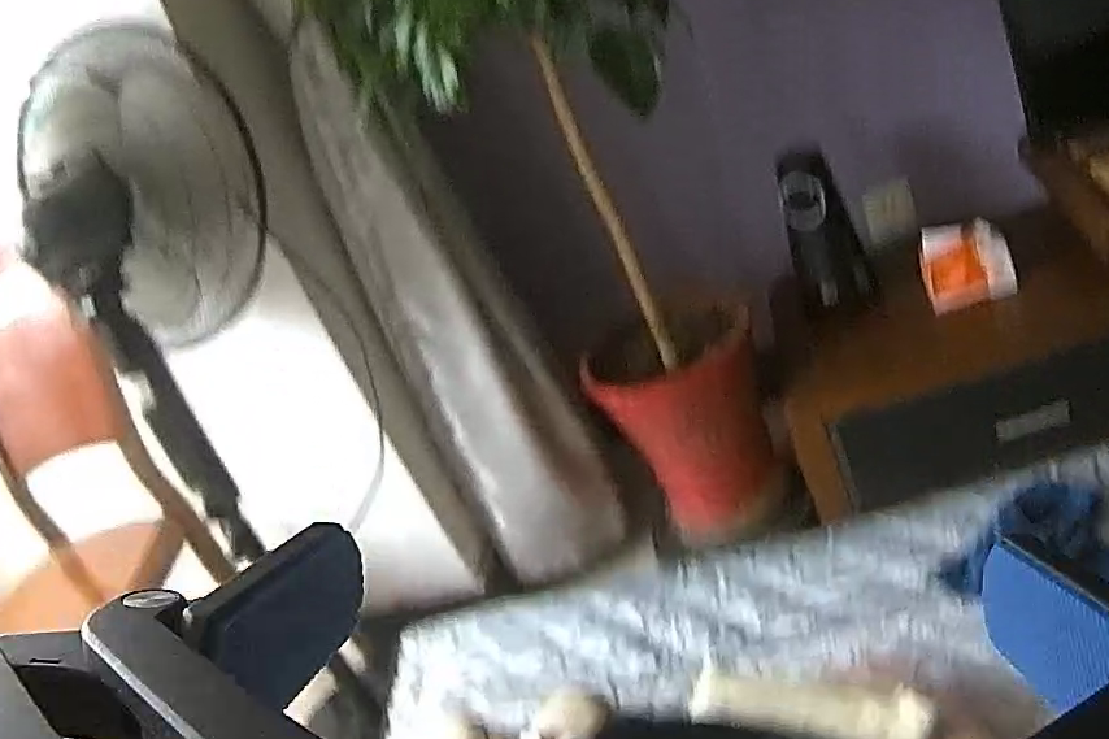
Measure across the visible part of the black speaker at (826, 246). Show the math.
True size ≈ 25.2 cm
Endpoints: (797, 146), (845, 310)
Size in pixels = √((845 - 797)² + (310 - 146)²) = 171 px
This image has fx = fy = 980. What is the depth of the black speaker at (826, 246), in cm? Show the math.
Depth = focal length · true size / size in pixels = 980 · 25.2 / 171 = 144.4 cm
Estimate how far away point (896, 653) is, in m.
0.717
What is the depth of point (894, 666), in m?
0.708
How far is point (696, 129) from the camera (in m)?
1.546
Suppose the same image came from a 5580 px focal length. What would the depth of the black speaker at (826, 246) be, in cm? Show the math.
Depth = focal length · true size / size in pixels = 5580 · 25.2 / 171 = 822.3 cm
